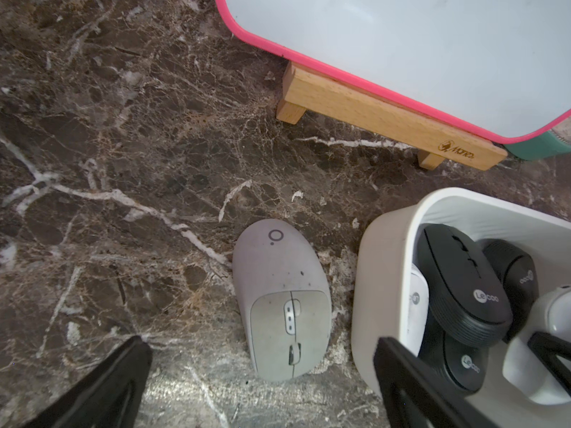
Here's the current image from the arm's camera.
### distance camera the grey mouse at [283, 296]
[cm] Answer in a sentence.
The distance between the lens and the grey mouse at [283, 296] is 15.4 cm.

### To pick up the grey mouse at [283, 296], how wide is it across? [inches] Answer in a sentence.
The breadth of the grey mouse at [283, 296] is about 2.5 in.

